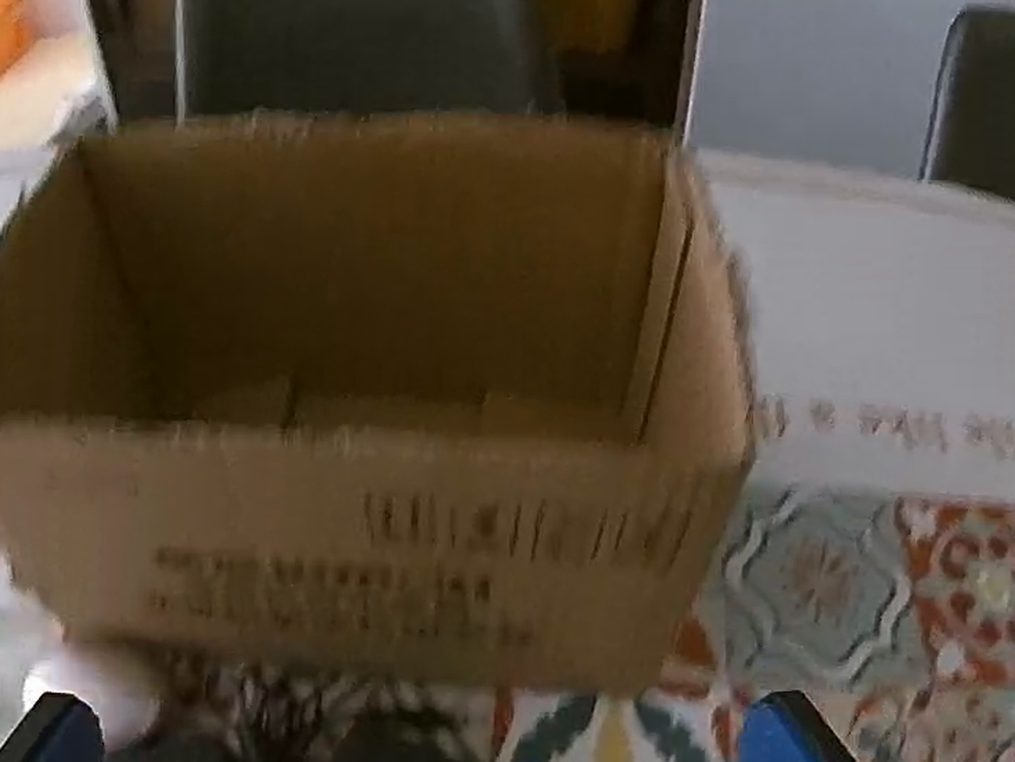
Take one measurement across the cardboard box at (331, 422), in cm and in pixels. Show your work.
Real size ≈ 19.5 cm
Opposite edges: (318, 662), (348, 120)
Size in the image = √((348 − 318)² + (662 − 120)²) = 543 px
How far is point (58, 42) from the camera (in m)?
1.371
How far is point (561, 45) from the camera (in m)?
1.105
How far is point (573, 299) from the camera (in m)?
0.340
